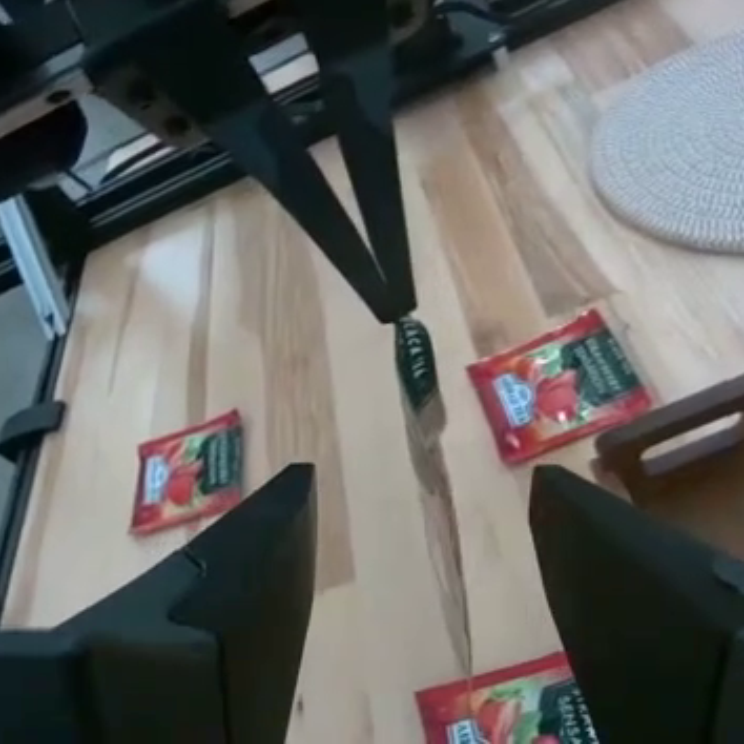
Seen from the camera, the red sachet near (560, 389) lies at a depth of 342 mm.
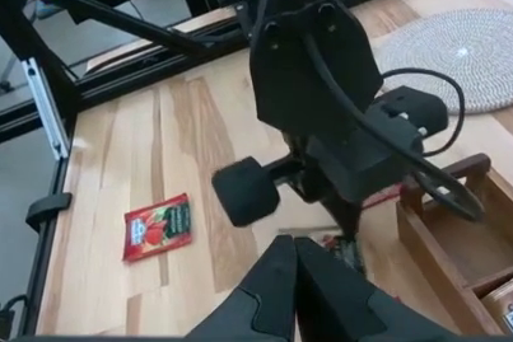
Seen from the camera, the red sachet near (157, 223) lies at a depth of 438 mm.
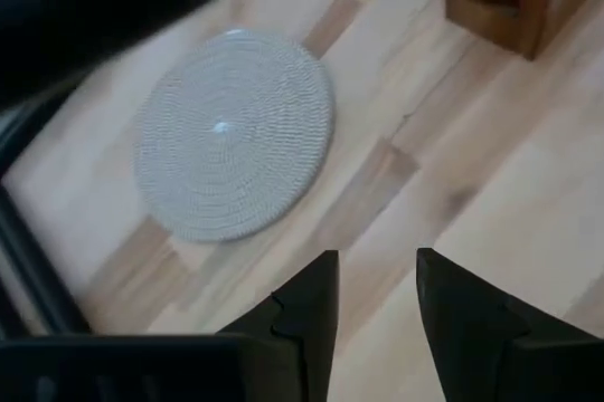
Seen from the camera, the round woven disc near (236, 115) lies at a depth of 318 mm.
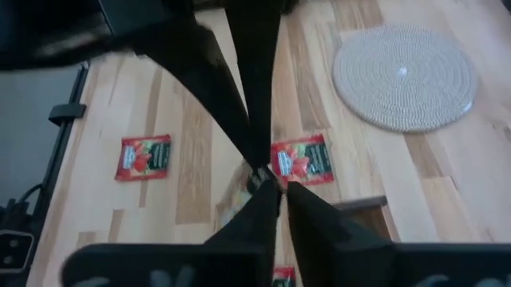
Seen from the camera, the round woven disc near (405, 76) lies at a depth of 376 mm.
